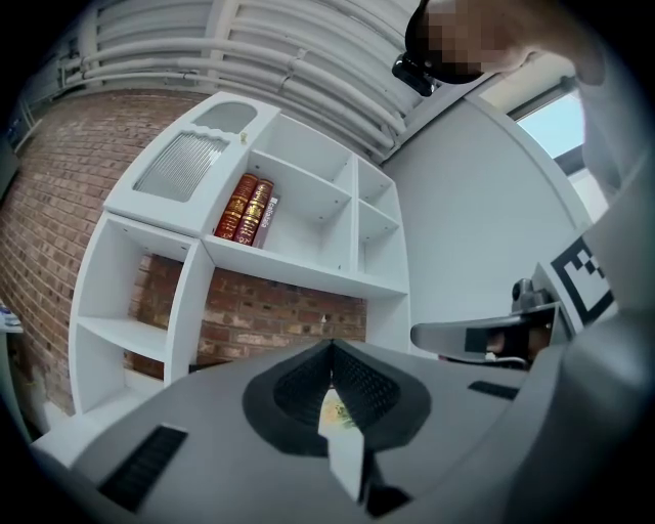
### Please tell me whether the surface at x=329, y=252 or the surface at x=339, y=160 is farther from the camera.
surface at x=339, y=160

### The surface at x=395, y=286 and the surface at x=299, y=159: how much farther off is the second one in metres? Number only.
0.166

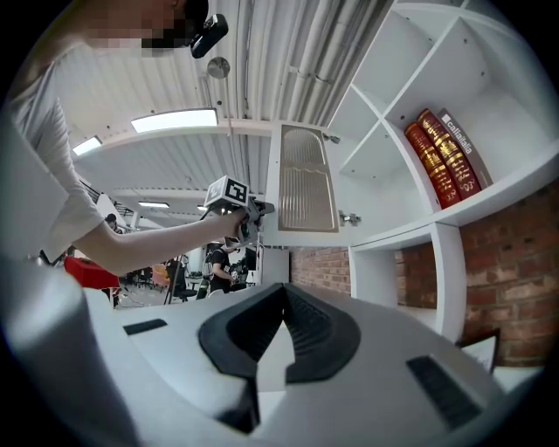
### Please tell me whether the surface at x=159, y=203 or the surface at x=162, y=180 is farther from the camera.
surface at x=159, y=203

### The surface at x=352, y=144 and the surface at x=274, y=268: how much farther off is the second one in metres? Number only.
1.746

